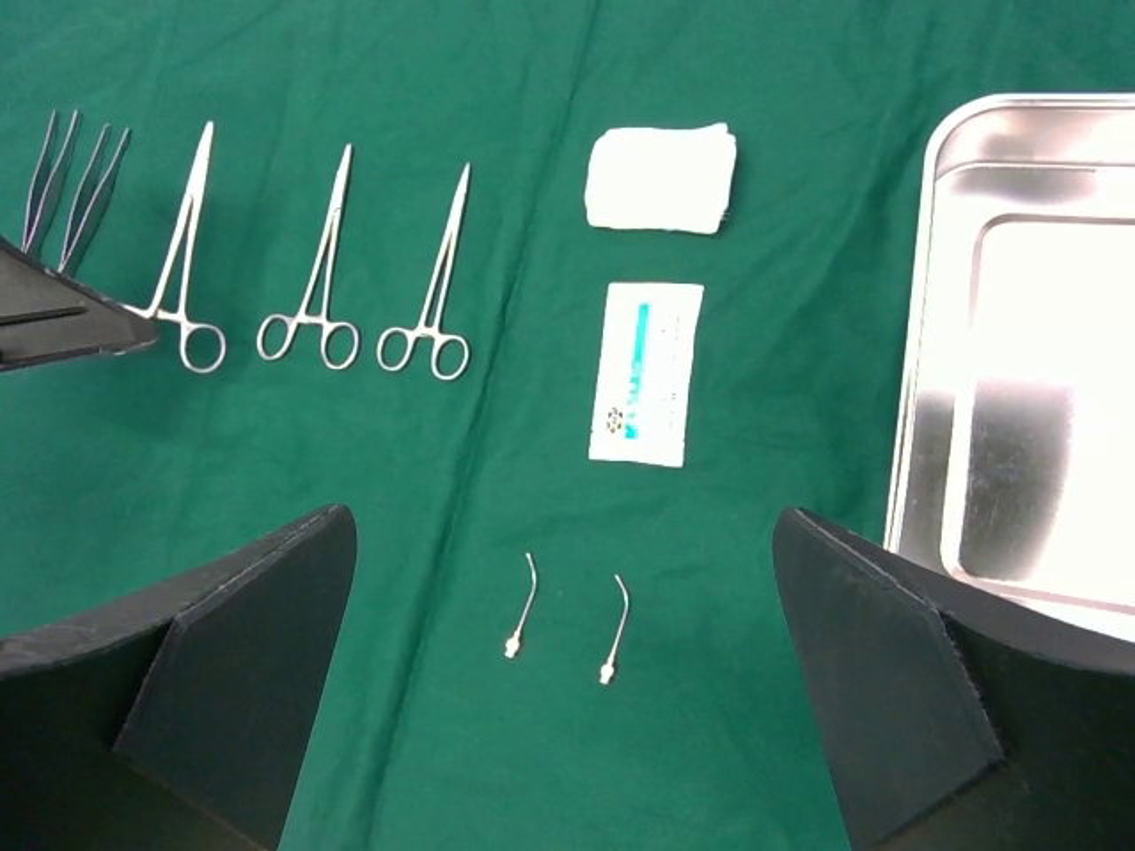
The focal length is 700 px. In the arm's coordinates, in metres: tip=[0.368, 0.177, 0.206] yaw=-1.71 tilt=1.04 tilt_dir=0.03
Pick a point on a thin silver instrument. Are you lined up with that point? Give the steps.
Thin silver instrument: pixel (325, 261)
Spot straight below the gripper: (674, 521)
Gap right in the picture ≈ -0.207 m
Gap up in the picture ≈ 0.156 m
Picture right, in the arm's axes = (cos(yaw), sin(yaw)) = (cos(-1.71), sin(-1.71)) = (-0.139, -0.990)
Picture up, in the arm's axes = (-sin(yaw), cos(yaw)) = (0.990, -0.139)
Move = gap right × picture right + gap up × picture up = -0.207 × (-0.139, -0.990) + 0.156 × (0.990, -0.139) = (0.183, 0.183) m
Target = tip + move = (0.368, 0.177) + (0.183, 0.183) = (0.551, 0.360) m
Distance to move = √(0.183² + 0.183²) = 0.259 m
Lined up (within 0.02 m)? 0.259 ≥ 0.02, so no
